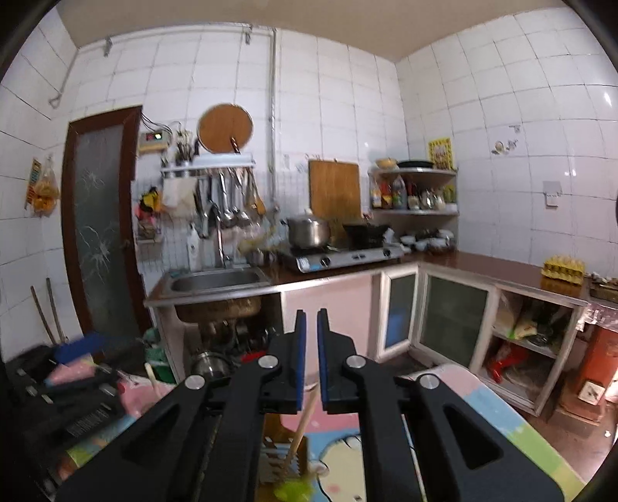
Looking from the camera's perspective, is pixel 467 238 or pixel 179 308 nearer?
pixel 179 308

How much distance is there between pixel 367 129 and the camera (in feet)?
5.918

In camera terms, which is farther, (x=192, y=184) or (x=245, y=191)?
(x=245, y=191)

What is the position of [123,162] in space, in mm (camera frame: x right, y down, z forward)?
(-1192, -582, 1094)

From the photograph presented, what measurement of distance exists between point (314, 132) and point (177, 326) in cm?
160.1

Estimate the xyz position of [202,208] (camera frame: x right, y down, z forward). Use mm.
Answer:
(-653, -272, 1324)

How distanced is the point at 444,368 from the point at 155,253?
61.19 inches

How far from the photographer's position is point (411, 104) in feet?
6.039

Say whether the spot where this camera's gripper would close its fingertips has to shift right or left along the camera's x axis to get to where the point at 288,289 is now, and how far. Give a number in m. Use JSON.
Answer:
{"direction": "left", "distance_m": 0.096}

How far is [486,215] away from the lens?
1403 millimetres

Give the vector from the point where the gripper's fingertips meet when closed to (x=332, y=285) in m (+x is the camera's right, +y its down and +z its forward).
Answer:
(0.117, 0.128, 1.085)

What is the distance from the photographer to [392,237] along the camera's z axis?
71.97 inches

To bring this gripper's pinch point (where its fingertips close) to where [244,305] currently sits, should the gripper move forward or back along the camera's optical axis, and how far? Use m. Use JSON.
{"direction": "forward", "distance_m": 0.935}

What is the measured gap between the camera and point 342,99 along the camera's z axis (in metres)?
1.664

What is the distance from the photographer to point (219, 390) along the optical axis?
0.224 feet

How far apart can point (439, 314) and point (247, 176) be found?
150.3 cm

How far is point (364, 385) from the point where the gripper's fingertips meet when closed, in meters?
0.065

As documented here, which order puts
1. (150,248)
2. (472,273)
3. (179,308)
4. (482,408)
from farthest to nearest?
(150,248), (472,273), (179,308), (482,408)

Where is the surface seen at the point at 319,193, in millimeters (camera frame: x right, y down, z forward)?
(67, -432, 1670)

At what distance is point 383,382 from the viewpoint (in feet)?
0.217

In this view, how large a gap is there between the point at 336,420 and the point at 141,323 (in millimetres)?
1560

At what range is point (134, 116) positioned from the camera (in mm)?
1053

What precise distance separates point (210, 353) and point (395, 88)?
274.4 cm

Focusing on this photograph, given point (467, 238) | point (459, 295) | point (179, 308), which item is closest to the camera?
point (179, 308)

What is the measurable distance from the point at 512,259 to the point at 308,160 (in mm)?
1665

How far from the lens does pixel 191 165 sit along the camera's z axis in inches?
48.61
